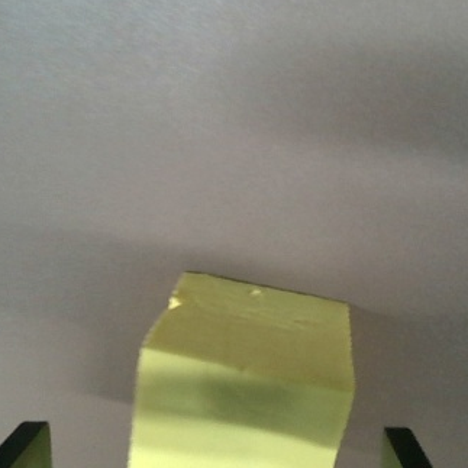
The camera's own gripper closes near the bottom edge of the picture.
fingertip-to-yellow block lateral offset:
right 8mm
